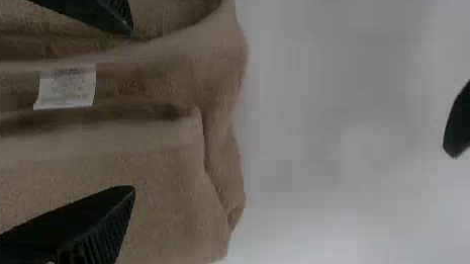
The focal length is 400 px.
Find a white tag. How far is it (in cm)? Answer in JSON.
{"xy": [68, 86], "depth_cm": 21.6}
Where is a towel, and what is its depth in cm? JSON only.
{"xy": [156, 132], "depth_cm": 22.4}
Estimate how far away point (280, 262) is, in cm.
34.9
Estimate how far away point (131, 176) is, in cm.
23.1
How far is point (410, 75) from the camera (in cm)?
38.9
